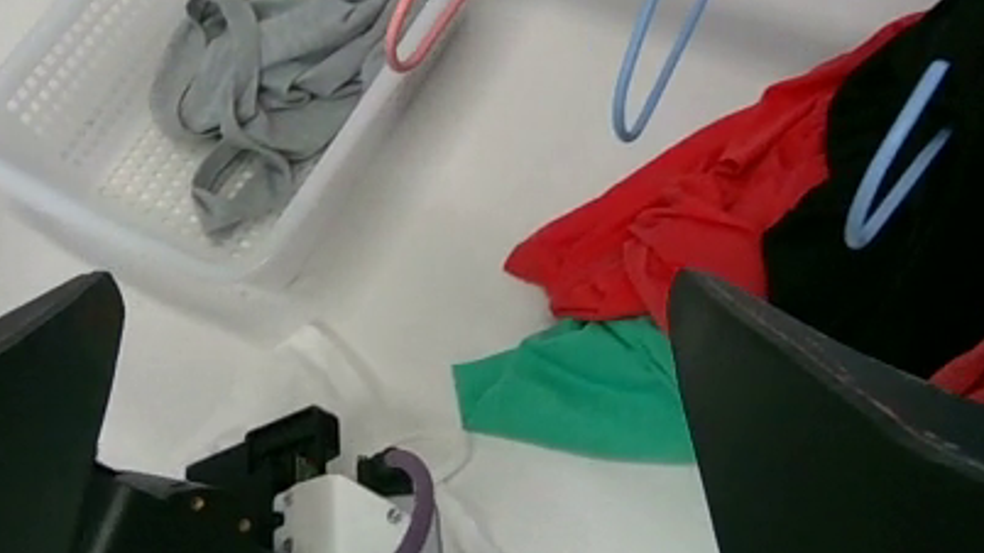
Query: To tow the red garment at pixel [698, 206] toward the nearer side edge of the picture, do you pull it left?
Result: no
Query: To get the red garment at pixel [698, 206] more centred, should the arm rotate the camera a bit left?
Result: no
